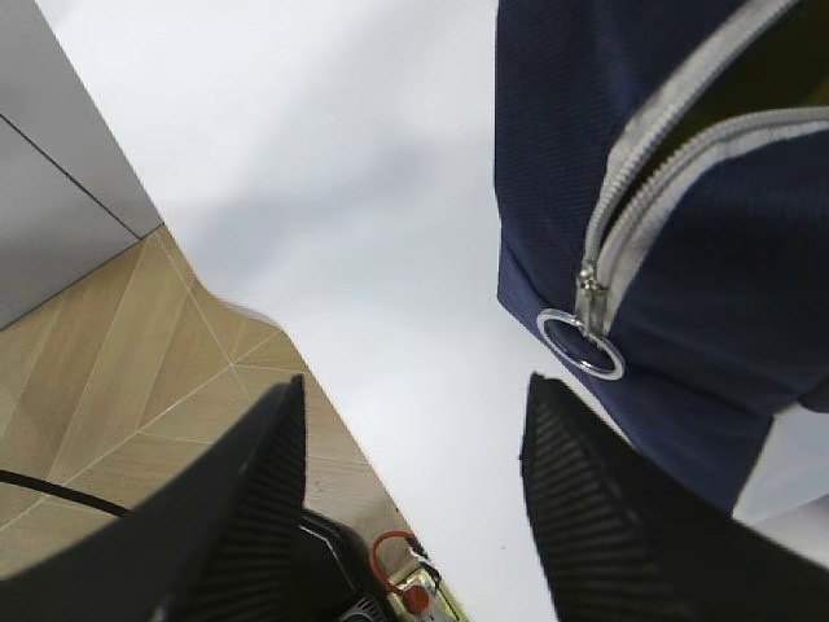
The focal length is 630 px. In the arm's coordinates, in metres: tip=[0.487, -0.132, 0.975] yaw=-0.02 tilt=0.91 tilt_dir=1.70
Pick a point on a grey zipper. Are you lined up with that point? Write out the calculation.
Grey zipper: at (735, 136)
Going straight down, the gripper lands at: (484, 524)
Gap right in the picture: about 0.063 m
Gap up in the picture: about 0.043 m
Picture right, in the arm's axes = (cos(yaw), sin(yaw)) = (cos(-0.02), sin(-0.02)) = (1.000, -0.020)
Picture up, in the arm's axes = (-sin(yaw), cos(yaw)) = (0.020, 1.000)
Move = gap right * picture right + gap up * picture up = 0.063 * (1.000, -0.020) + 0.043 * (0.020, 1.000) = (0.064, 0.042) m
Target = tip + move = (0.487, -0.132) + (0.064, 0.042) = (0.551, -0.090) m
Length of the move = sqrt(0.064^2 + 0.042^2) = 0.077 m
Lined up (within 0.02 m)? 0.077 >= 0.02, so no
